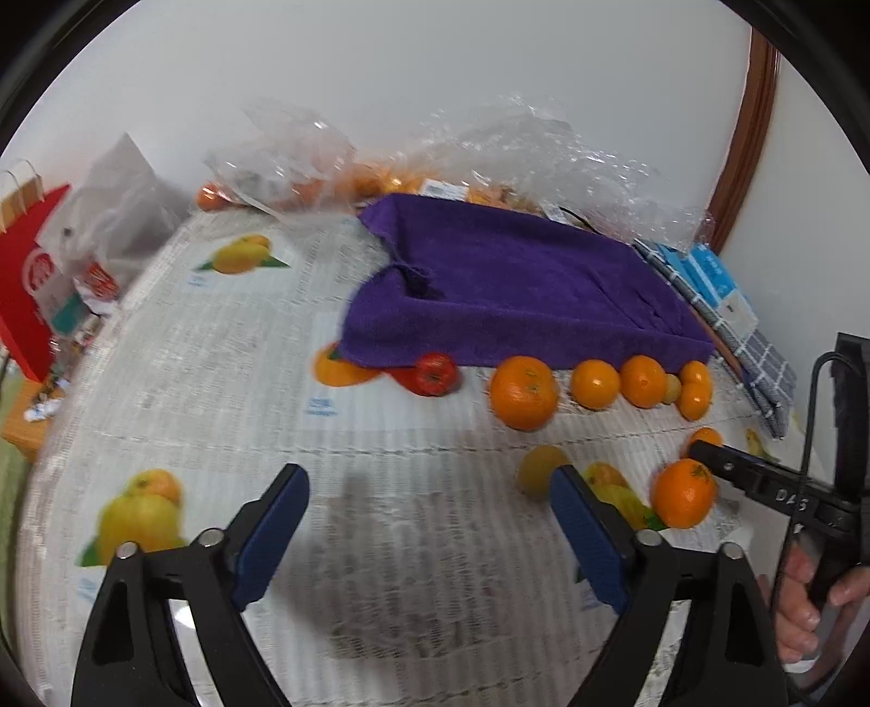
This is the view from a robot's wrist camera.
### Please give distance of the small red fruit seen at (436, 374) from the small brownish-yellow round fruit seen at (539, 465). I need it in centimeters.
7.3 centimeters.

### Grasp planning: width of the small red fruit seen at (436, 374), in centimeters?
2.5 centimeters.

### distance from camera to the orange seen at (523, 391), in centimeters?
16.8 centimeters.

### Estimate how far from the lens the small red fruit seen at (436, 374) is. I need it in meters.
0.183 meters.

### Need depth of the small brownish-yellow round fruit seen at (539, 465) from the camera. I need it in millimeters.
153 millimeters.

